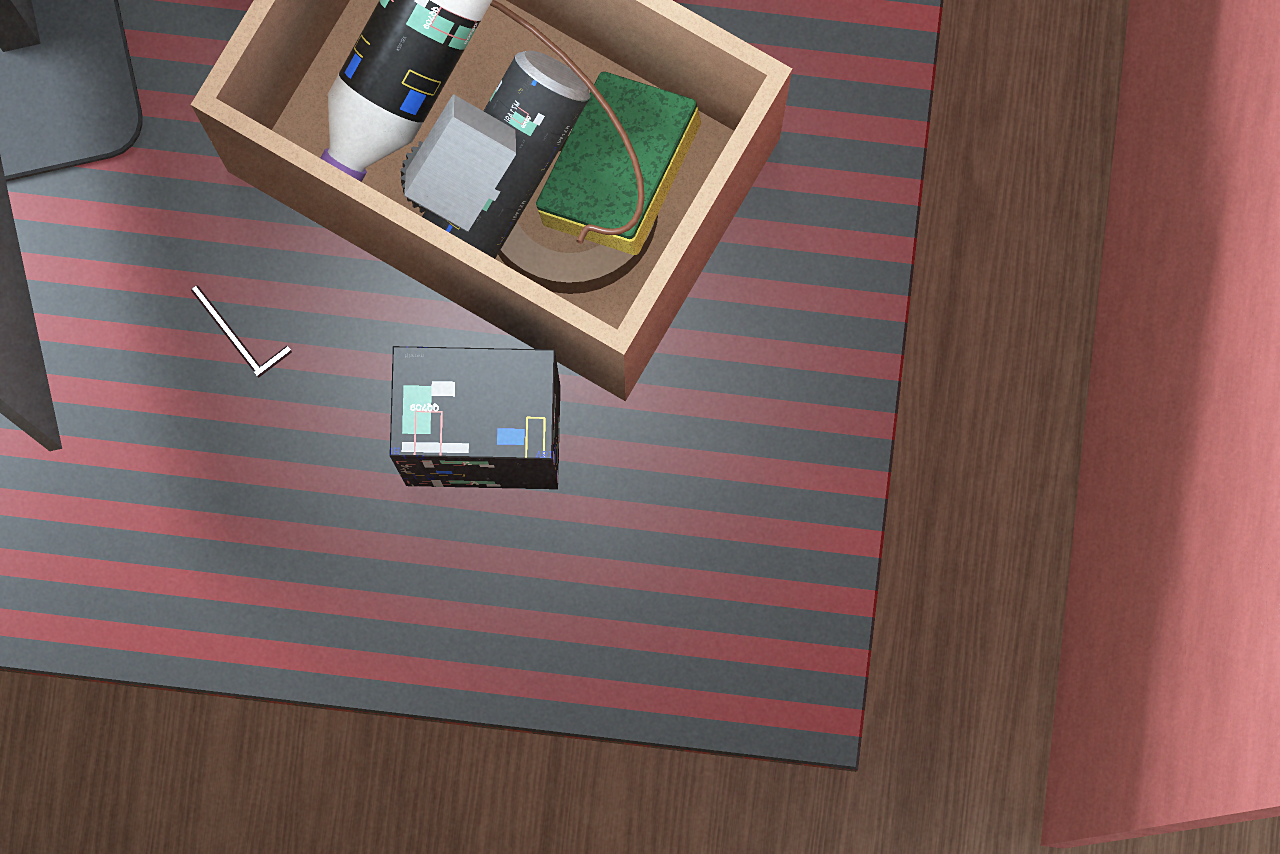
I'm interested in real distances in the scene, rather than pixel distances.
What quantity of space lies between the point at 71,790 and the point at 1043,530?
0.864 meters

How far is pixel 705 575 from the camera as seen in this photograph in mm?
2594

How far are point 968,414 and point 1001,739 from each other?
0.282 metres

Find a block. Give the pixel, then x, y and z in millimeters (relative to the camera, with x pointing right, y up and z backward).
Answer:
(460, 163), at (-109, 159, -2435)

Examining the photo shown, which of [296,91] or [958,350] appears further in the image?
[958,350]

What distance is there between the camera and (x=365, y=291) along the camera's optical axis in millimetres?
2616

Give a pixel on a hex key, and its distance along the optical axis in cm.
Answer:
(235, 338), 260.8 cm

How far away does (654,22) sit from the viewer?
244.5cm

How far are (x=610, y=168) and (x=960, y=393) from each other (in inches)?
39.93

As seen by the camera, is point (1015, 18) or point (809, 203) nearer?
point (809, 203)

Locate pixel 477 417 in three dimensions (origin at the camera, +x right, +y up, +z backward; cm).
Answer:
(-9.8, 0.6, -243.0)

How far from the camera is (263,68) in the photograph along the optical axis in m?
2.493

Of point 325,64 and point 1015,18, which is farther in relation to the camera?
point 1015,18

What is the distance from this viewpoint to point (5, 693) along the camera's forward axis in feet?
11.342

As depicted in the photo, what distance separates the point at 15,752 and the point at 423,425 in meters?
1.134

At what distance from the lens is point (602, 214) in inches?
98.96

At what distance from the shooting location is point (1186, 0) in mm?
3071

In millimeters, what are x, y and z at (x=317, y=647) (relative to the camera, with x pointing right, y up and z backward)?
(-207, -142, -2589)

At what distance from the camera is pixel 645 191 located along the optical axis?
2.516m
